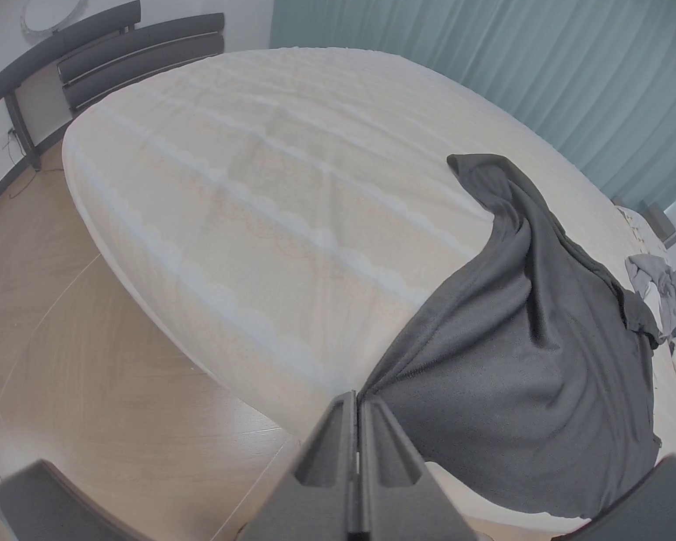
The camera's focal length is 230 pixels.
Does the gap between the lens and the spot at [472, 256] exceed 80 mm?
yes
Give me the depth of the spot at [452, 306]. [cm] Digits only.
14.0
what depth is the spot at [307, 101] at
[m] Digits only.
0.292
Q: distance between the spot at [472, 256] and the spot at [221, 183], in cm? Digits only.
22.8
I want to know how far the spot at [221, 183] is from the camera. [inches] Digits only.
6.9
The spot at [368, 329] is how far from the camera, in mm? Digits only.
136
